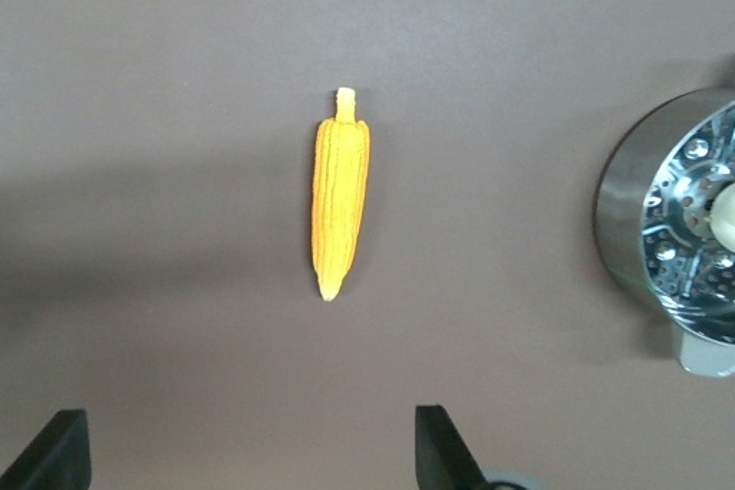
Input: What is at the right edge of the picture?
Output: A round, shiny metal object
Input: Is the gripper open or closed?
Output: The gripper is open, with its two fingers spread apart.
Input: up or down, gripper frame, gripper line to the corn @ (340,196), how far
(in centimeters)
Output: 3.2 up
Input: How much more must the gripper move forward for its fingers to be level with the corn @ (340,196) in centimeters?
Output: 37.1
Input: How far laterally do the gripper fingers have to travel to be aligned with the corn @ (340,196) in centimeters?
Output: 6.2 to the right
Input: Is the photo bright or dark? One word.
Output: Bright
